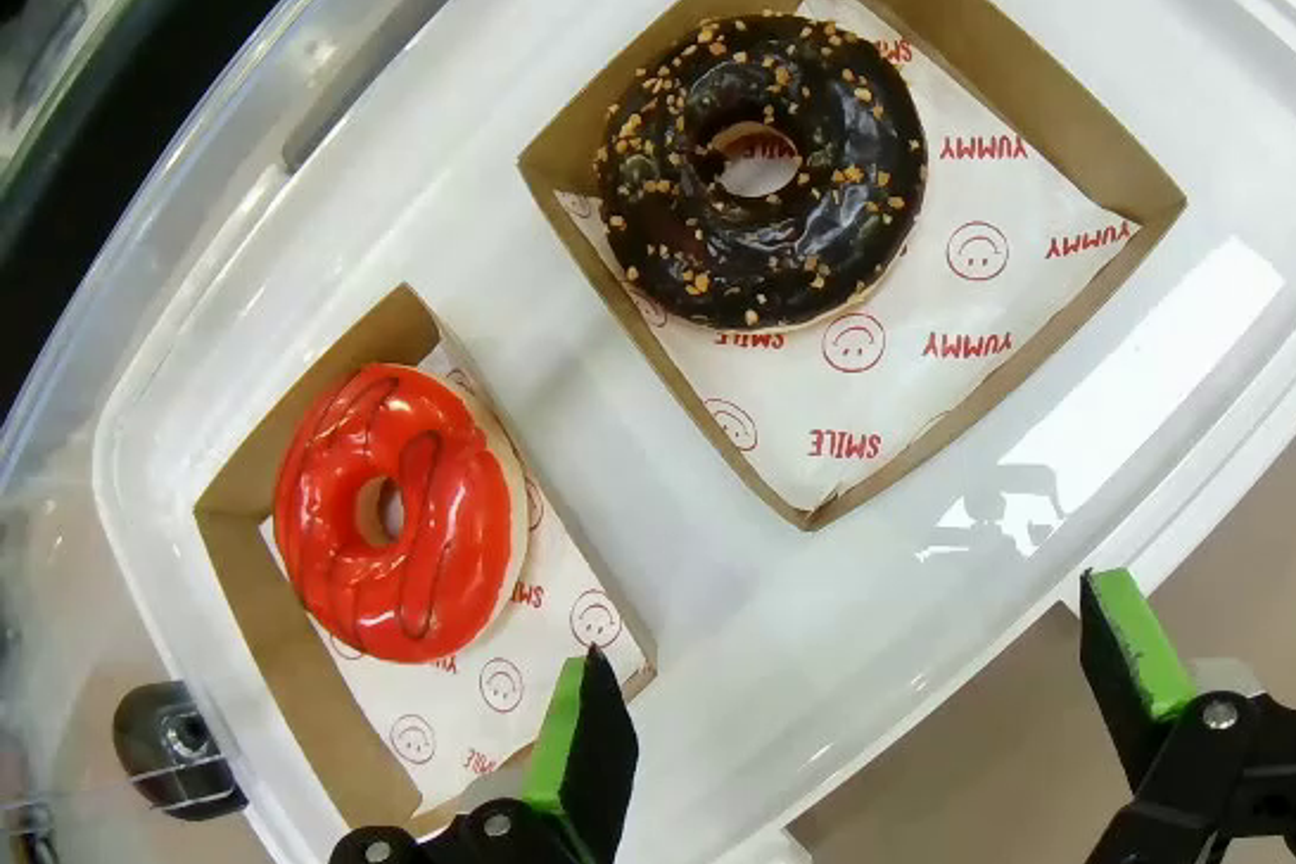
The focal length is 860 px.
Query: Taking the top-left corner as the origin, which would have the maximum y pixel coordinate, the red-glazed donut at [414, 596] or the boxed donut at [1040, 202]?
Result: The red-glazed donut
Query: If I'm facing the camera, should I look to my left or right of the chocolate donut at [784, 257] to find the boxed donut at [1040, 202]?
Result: Left
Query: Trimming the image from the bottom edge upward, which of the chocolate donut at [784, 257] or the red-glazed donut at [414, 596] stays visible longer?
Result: The chocolate donut
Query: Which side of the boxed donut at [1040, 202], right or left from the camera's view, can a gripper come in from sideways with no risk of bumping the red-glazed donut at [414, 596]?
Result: Right
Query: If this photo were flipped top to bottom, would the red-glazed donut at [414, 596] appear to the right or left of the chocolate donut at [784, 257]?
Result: Left
